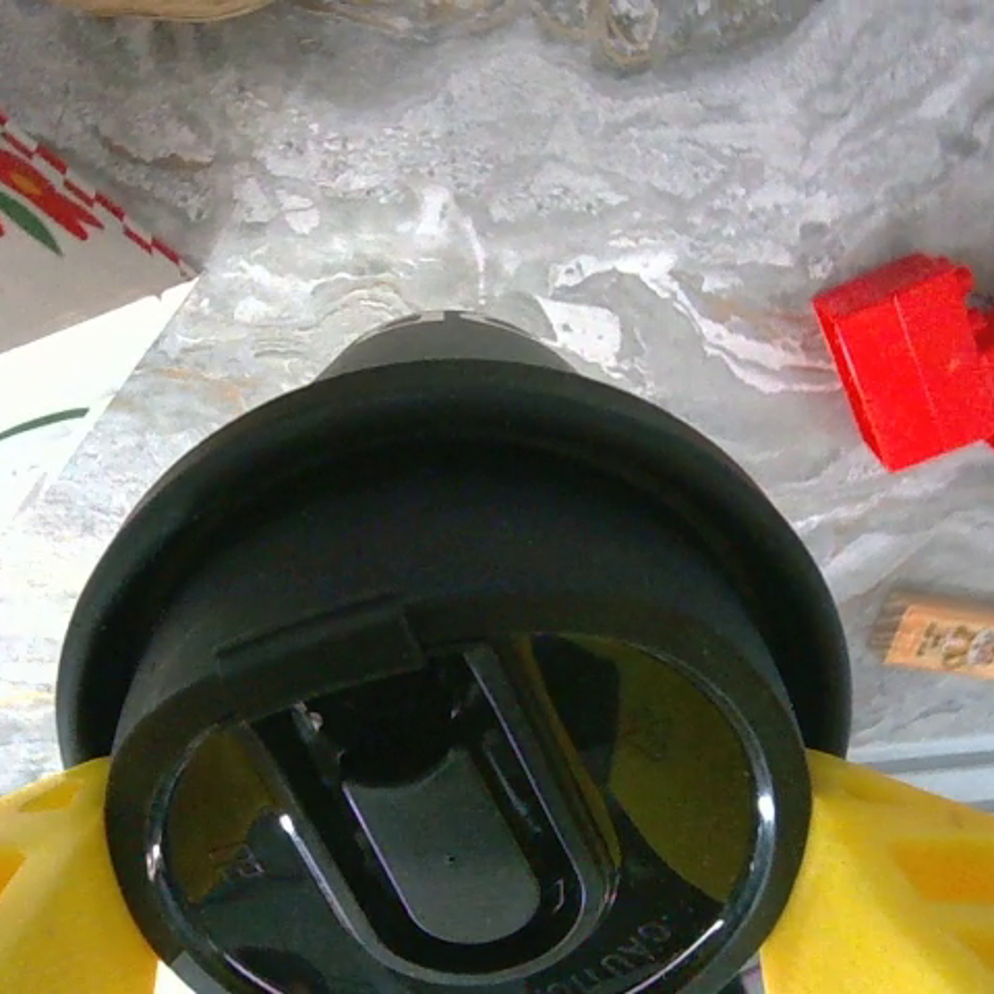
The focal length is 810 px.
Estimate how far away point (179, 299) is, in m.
0.277
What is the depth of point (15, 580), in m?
0.326
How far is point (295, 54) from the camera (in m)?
0.263
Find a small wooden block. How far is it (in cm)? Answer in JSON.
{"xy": [959, 636], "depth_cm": 33.5}
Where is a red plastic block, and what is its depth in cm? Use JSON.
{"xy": [939, 373], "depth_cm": 27.3}
